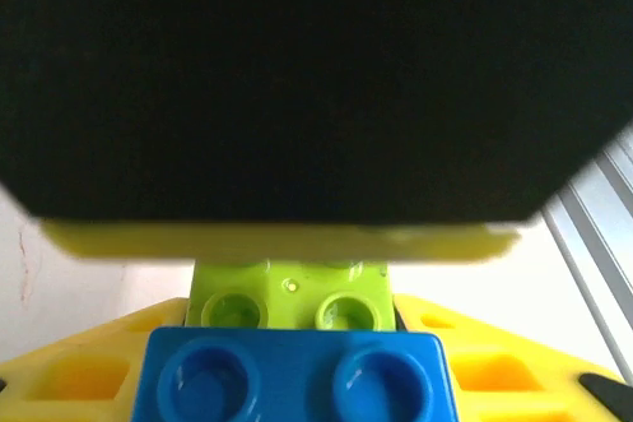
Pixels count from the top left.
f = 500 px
Someone says the lime brick @ (289,296) is nearer to the camera than the blue brick @ (296,390). Are they right?
No
Would the blue brick @ (296,390) need a longer hook than the lime brick @ (289,296) to pull it in to the camera?
No
